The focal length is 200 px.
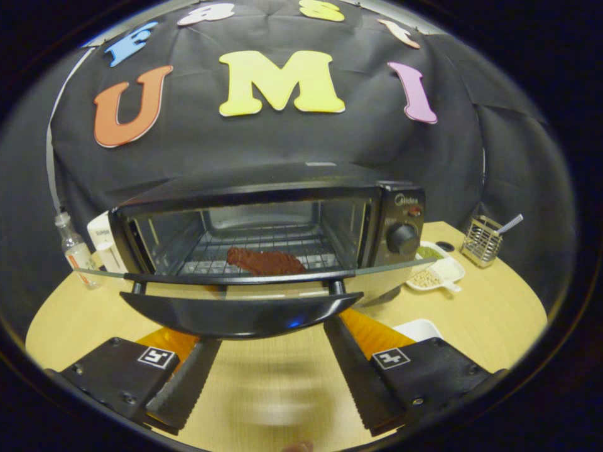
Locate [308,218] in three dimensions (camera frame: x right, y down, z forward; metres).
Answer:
(0.015, -0.018, 0.410)

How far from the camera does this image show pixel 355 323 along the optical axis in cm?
10.9

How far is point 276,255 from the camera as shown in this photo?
0.910ft

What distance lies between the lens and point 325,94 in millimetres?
452

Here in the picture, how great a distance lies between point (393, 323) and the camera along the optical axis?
0.23 metres

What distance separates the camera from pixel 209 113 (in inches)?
16.25

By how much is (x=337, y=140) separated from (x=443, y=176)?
46.2cm

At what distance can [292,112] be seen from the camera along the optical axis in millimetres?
458

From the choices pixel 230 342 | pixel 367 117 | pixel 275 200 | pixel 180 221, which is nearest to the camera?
pixel 275 200

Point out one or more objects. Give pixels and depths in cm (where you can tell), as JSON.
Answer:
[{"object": "white dish", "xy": [419, 328], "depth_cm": 17.5}, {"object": "small clear bottle", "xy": [73, 250]}, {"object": "black toaster oven", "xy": [402, 207], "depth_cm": 17.7}, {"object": "white box", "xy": [102, 240]}, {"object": "wire holder", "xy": [482, 241]}]

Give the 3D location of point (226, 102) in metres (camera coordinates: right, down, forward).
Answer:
(-0.187, -0.383, 0.412)

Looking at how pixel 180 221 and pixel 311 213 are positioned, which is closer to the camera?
pixel 180 221

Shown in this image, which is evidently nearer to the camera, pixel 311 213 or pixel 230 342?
pixel 230 342

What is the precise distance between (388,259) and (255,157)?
0.43m

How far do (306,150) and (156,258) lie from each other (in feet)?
1.49

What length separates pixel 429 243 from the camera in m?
0.40

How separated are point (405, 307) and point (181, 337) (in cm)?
29.3

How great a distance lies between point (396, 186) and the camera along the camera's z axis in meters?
0.17
